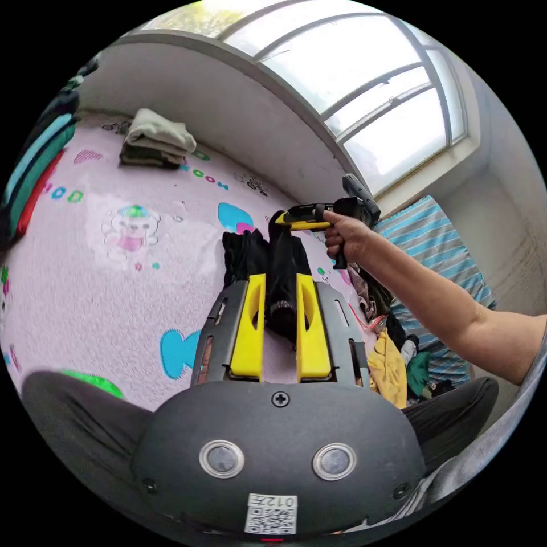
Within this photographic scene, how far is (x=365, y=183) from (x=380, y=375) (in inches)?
67.05

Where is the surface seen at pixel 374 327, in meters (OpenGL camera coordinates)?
(0.647, -0.324, -0.907)

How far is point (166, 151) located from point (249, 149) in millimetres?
579

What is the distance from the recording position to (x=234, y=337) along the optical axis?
75 mm

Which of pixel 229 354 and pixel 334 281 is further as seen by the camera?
pixel 334 281

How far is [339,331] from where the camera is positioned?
0.253 feet

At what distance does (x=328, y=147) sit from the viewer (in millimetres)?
806

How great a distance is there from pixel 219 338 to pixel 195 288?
28.0 cm

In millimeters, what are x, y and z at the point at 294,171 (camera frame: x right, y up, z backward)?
(134, 731, -958)

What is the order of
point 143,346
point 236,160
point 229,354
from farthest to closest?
point 236,160
point 143,346
point 229,354

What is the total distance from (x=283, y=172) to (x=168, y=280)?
102.5cm

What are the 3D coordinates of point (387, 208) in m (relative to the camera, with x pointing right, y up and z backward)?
(1.317, 0.814, -1.504)

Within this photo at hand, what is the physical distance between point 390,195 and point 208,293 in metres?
2.17

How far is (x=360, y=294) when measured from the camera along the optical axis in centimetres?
104.7

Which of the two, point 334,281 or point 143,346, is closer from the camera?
point 143,346

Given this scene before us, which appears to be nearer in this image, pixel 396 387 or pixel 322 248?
pixel 396 387

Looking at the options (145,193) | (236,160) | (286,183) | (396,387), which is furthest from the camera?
(286,183)

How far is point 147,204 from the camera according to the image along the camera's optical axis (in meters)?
0.31

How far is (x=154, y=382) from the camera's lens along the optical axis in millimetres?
177

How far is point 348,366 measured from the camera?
0.06 meters

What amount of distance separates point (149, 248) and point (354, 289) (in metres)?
1.17

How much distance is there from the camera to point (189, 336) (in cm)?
25.9

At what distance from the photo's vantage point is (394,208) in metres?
1.44
